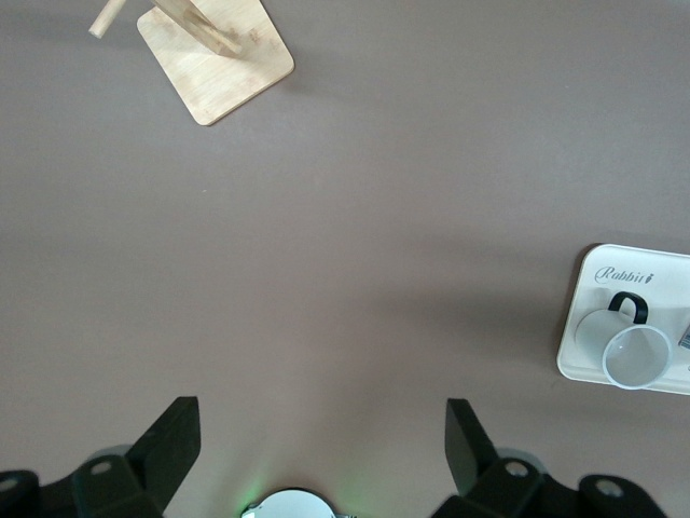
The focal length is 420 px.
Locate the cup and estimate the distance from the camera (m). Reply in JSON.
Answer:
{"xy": [635, 354], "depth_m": 0.589}

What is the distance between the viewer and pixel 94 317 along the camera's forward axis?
2.156 ft

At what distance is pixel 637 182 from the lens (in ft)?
1.983

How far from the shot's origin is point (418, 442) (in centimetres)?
69.7

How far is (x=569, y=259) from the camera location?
0.630 metres

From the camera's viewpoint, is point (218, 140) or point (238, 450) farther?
point (238, 450)

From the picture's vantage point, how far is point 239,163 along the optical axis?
1.986 ft

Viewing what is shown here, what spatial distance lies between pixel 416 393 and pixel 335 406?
13.4 cm

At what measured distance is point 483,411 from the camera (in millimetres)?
683

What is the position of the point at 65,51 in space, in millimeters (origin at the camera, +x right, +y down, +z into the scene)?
(-393, -295, 575)

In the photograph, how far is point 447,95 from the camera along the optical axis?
1.911 ft

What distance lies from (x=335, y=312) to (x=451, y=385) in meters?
0.223

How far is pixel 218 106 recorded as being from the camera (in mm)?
581

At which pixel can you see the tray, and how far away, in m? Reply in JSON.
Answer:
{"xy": [620, 283], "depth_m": 0.634}

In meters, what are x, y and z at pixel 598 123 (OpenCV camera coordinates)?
(0.355, -0.198, 0.587)

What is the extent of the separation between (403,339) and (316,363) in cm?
14.4

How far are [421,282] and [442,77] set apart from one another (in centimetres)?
29.4

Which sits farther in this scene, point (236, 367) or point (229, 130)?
point (236, 367)
